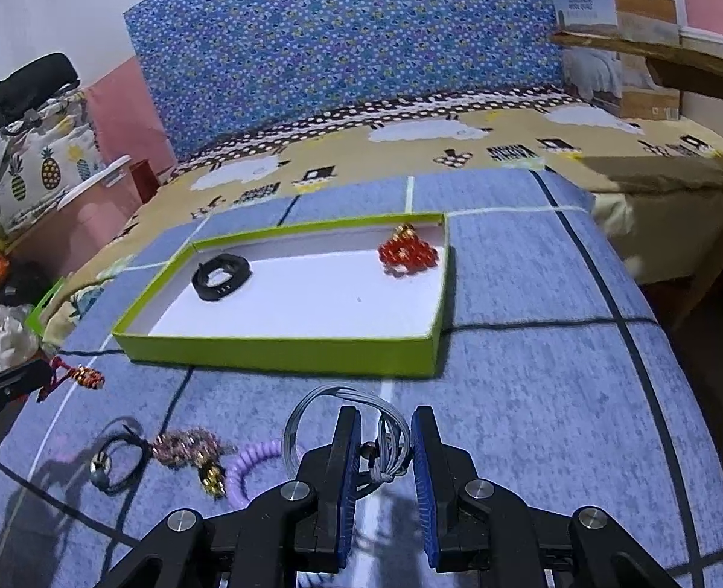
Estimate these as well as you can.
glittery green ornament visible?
No

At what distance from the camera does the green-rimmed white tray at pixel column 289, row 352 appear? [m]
From the viewpoint of this photo, the green-rimmed white tray at pixel column 289, row 352 is 0.224 m away.

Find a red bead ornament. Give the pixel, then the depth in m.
column 408, row 253, 0.296 m

